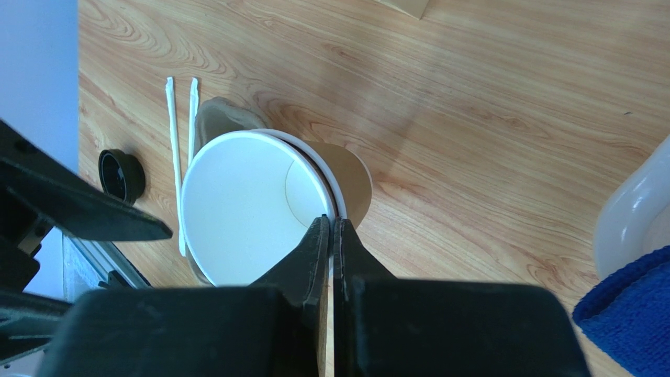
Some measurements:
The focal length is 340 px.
[request] How far from the camera would you say point (475, 150) is in centimeters? Just the number.
[reply] 23.9
[request] How far from the camera would you say point (337, 180) is in centimeters? Just the number.
[reply] 15.4
[request] How far from the camera would you say point (433, 339) is in centimeters? Just the number.
[reply] 3.1
[request] How far from the camera would you say point (577, 58) is in centimeters? Just the number.
[reply] 19.7
